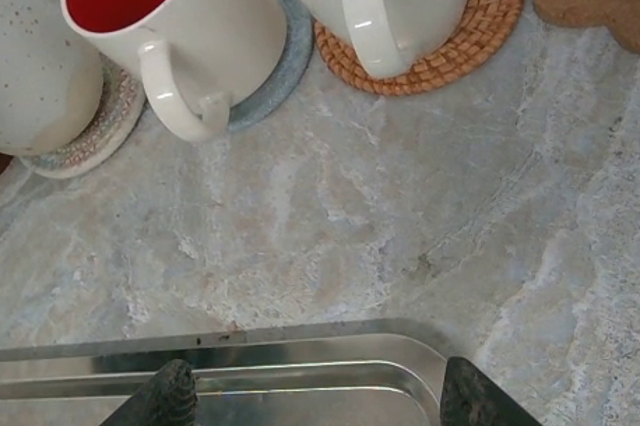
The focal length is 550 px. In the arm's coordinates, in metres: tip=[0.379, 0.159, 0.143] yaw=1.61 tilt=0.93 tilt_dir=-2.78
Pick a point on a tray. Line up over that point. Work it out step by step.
Tray: pixel (271, 362)
Spot straight below the gripper: (455, 409)
Error right in the picture: about -0.074 m
Error up in the picture: about 0.019 m
Picture right, in the arm's axes = (cos(yaw), sin(yaw)) = (cos(1.61), sin(1.61)) = (-0.039, 0.999)
Picture up, in the arm's axes = (-sin(yaw), cos(yaw)) = (-0.999, -0.039)
Move = error right * picture right + error up * picture up = -0.074 * (-0.039, 0.999) + 0.019 * (-0.999, -0.039) = (-0.016, -0.075) m
New position = tip + move = (0.379, 0.159) + (-0.016, -0.075) = (0.363, 0.084) m
Length of the move = sqrt((-0.016)^2 + (-0.075)^2) = 0.077 m
Lined up before the move (within 0.02 m)? 0.077 >= 0.02, so no
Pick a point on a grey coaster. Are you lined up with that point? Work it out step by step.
Grey coaster: pixel (280, 76)
Spot straight below the gripper: (455, 409)
Error right in the picture: about -0.073 m
Error up in the picture: about 0.165 m
Picture right, in the arm's axes = (cos(yaw), sin(yaw)) = (cos(1.61), sin(1.61)) = (-0.039, 0.999)
Picture up, in the arm's axes = (-sin(yaw), cos(yaw)) = (-0.999, -0.039)
Move = error right * picture right + error up * picture up = -0.073 * (-0.039, 0.999) + 0.165 * (-0.999, -0.039) = (-0.162, -0.079) m
New position = tip + move = (0.379, 0.159) + (-0.162, -0.079) = (0.217, 0.080) m
Length of the move = sqrt((-0.162)^2 + (-0.079)^2) = 0.180 m
Lined up (within 0.02 m)? 0.180 >= 0.02, so no
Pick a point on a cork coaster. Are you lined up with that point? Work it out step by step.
Cork coaster: pixel (614, 14)
Spot straight below the gripper: (455, 409)
Error right in the picture: about 0.085 m
Error up in the picture: about 0.154 m
Picture right, in the arm's axes = (cos(yaw), sin(yaw)) = (cos(1.61), sin(1.61)) = (-0.039, 0.999)
Picture up, in the arm's axes = (-sin(yaw), cos(yaw)) = (-0.999, -0.039)
Move = error right * picture right + error up * picture up = 0.085 * (-0.039, 0.999) + 0.154 * (-0.999, -0.039) = (-0.157, 0.079) m
New position = tip + move = (0.379, 0.159) + (-0.157, 0.079) = (0.222, 0.238) m
Length of the move = sqrt((-0.157)^2 + 0.079^2) = 0.176 m
Lined up (within 0.02 m)? 0.176 >= 0.02, so no
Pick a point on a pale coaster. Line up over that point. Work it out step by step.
Pale coaster: pixel (98, 131)
Spot straight below the gripper: (455, 409)
Error right in the picture: about -0.195 m
Error up in the picture: about 0.159 m
Picture right, in the arm's axes = (cos(yaw), sin(yaw)) = (cos(1.61), sin(1.61)) = (-0.039, 0.999)
Picture up, in the arm's axes = (-sin(yaw), cos(yaw)) = (-0.999, -0.039)
Move = error right * picture right + error up * picture up = -0.195 * (-0.039, 0.999) + 0.159 * (-0.999, -0.039) = (-0.151, -0.201) m
New position = tip + move = (0.379, 0.159) + (-0.151, -0.201) = (0.228, -0.042) m
Length of the move = sqrt((-0.151)^2 + (-0.201)^2) = 0.251 m
Lined up before the move (within 0.02 m)? 0.251 >= 0.02, so no
